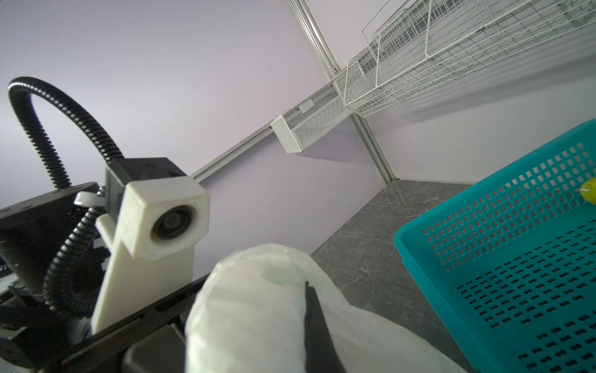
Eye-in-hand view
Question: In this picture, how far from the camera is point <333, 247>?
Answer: About 0.628 m.

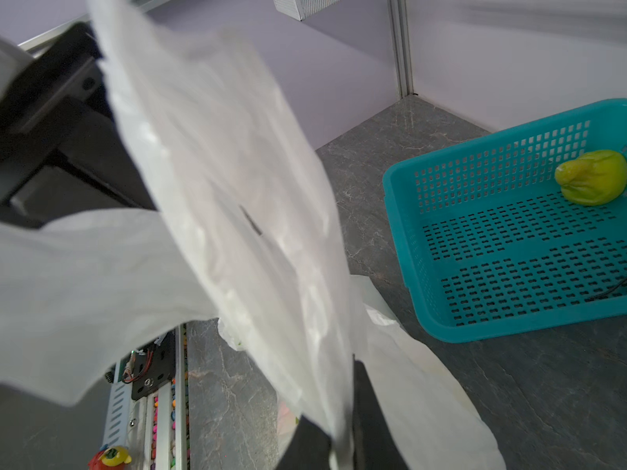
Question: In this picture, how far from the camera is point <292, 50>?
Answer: About 0.599 m.

